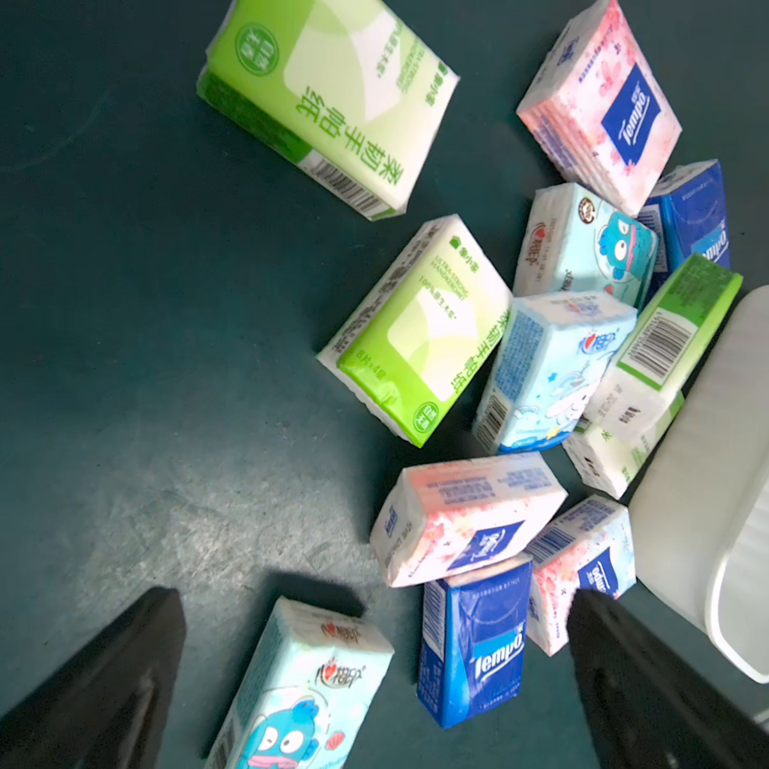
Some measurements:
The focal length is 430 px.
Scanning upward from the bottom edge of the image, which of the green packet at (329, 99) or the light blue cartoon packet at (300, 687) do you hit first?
the light blue cartoon packet
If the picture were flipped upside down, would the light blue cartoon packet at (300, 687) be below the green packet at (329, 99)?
no
